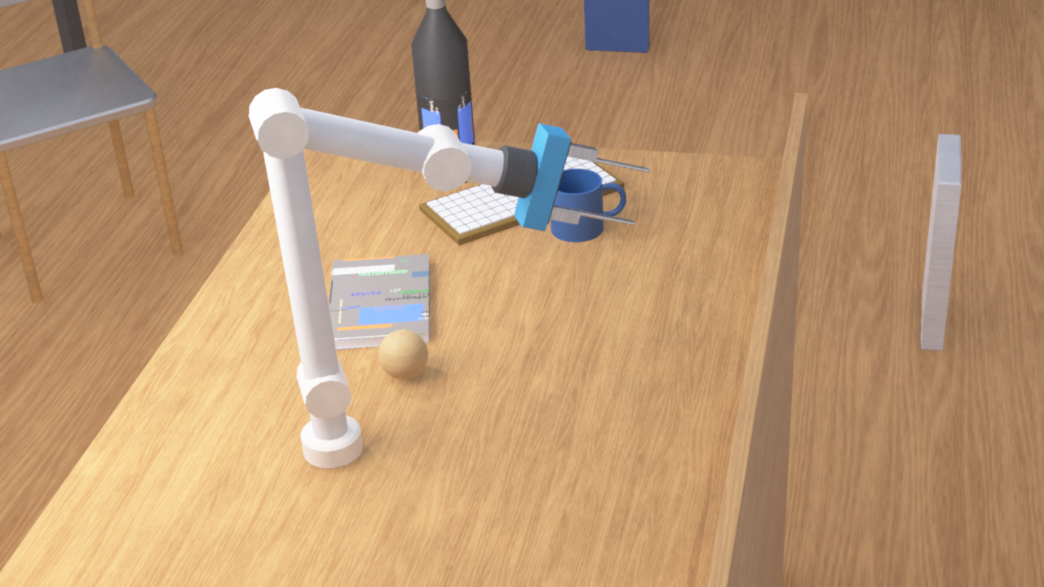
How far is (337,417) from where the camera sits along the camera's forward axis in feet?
6.45

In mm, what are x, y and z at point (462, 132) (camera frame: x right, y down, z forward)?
(-95, -256, 2533)

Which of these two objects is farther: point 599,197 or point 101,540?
point 599,197

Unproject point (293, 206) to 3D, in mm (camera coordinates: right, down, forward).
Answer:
(-258, -98, 1793)

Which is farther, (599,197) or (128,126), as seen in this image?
(128,126)

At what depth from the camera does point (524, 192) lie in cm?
188.5

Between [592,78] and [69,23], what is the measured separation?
64.43 inches

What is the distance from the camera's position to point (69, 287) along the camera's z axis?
410.5cm

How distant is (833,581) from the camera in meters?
3.06

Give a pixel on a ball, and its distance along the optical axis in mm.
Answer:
(403, 354), 2095 mm

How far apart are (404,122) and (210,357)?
265.9 centimetres

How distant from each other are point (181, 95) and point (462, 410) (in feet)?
10.55

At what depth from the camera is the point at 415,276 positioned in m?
2.32

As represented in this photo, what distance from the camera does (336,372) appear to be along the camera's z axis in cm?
193.7

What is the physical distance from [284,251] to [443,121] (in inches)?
28.75

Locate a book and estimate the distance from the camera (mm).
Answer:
(379, 299), 2275 mm

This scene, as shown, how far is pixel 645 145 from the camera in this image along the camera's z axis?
4592 millimetres

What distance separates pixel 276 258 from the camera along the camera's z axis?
241.7cm

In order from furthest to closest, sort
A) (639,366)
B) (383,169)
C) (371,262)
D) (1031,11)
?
(1031,11) > (383,169) > (371,262) > (639,366)
